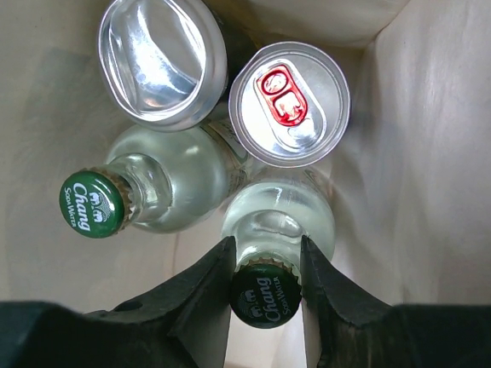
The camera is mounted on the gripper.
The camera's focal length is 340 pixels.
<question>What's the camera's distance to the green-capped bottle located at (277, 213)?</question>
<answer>16.1 cm</answer>
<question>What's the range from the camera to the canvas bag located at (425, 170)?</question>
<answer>8.5 cm</answer>
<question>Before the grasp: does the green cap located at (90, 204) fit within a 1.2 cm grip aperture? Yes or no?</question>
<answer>no</answer>
